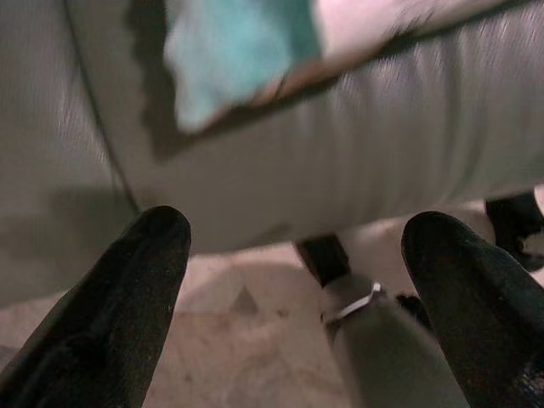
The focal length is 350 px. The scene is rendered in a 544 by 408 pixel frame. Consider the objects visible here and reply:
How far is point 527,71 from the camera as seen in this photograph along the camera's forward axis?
0.472ft

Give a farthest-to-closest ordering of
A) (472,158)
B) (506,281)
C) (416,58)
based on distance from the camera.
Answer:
(472,158)
(416,58)
(506,281)

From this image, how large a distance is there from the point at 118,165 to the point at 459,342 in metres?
0.16

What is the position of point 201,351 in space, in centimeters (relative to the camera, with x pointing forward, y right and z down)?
(69.0, -14.4, 29.4)

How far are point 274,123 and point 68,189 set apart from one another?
0.358 feet

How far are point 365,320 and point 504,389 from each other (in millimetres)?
224

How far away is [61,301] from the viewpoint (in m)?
0.06

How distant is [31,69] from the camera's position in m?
0.16

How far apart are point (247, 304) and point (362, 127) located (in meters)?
0.56

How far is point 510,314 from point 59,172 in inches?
7.37

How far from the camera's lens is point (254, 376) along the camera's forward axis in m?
0.68

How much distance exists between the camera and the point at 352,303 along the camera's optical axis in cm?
30.6

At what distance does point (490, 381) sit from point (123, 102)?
169mm

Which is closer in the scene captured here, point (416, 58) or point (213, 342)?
point (416, 58)

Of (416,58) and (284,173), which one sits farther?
(284,173)

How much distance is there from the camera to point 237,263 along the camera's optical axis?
656 mm

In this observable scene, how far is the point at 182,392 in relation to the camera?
0.71 metres

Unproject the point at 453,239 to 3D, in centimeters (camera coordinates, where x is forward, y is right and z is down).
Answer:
(8.1, 4.2, 0.8)

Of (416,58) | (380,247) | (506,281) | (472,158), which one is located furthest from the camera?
(380,247)

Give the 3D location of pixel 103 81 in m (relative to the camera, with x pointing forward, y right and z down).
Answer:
(0.161, -0.080, -0.058)

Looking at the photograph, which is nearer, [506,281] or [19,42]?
[506,281]

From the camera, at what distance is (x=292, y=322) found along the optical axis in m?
0.66

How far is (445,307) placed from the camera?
0.266 ft
